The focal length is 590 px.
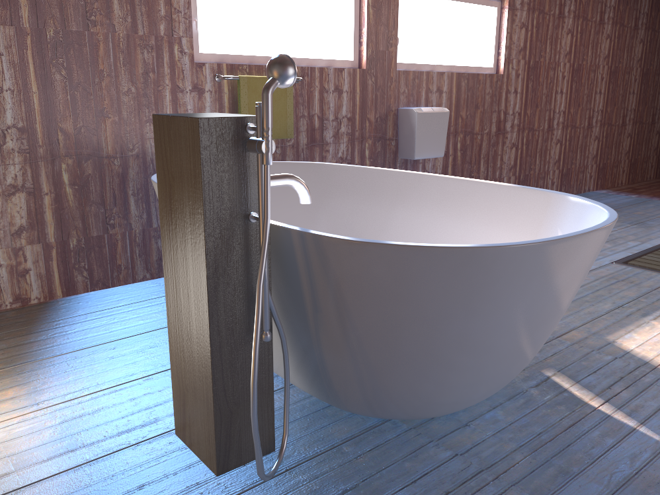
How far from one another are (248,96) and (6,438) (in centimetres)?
216

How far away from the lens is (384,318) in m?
1.55

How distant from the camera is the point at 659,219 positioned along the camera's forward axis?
4.88 m

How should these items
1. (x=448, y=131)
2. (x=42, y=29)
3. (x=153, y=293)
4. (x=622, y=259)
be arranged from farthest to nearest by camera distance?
(x=448, y=131) → (x=622, y=259) → (x=153, y=293) → (x=42, y=29)

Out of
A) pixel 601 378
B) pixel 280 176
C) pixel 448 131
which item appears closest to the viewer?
pixel 280 176

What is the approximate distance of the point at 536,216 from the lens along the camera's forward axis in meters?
2.24

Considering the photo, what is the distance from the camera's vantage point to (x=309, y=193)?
5.72 feet

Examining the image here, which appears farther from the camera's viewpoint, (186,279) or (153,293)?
(153,293)

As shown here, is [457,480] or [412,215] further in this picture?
[412,215]

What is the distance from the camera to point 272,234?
1.66 metres

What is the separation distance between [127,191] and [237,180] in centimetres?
185

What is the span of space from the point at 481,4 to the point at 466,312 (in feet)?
12.6

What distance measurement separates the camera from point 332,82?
379cm

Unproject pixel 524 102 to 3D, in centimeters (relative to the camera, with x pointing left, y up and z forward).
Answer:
(-171, 127, 515)

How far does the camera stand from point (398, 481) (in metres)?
1.58

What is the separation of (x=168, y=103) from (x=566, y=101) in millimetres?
4015

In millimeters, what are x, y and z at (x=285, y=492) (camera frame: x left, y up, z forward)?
(116, -640, 1531)

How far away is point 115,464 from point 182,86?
212 centimetres

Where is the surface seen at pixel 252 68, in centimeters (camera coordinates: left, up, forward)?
(45, 104, 341)

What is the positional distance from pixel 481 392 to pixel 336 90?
8.32ft

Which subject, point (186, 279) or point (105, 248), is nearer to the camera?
point (186, 279)

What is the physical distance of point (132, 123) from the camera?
119 inches

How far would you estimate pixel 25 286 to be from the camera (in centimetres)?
287
